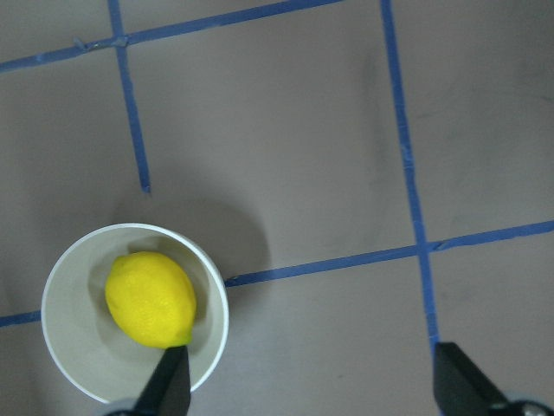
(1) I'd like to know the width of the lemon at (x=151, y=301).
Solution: about 0.080 meters
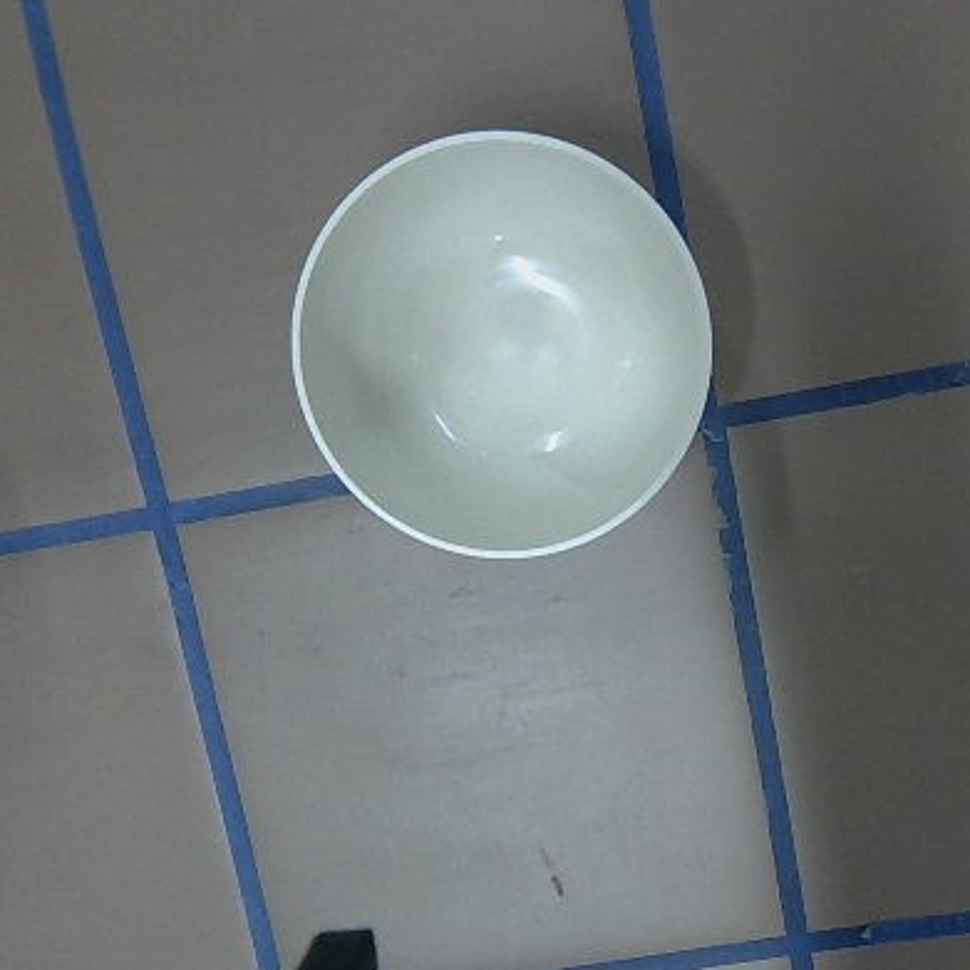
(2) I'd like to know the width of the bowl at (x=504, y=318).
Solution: about 0.152 meters
